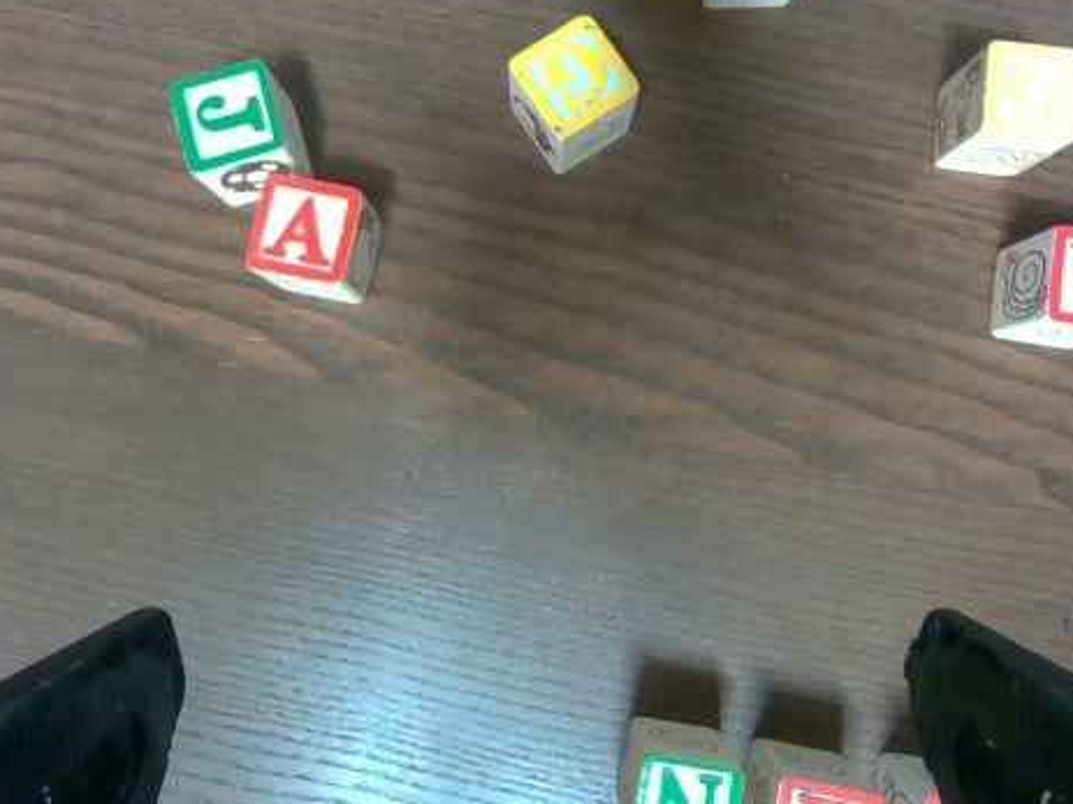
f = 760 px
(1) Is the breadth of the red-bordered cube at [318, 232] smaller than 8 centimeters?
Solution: yes
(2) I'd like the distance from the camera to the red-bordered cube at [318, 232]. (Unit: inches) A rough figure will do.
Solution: I'd say 9 inches.
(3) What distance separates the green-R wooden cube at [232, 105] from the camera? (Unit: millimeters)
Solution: It's roughly 226 millimeters from the lens.
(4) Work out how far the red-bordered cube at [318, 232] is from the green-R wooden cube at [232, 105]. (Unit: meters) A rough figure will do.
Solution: I get 0.05 meters.
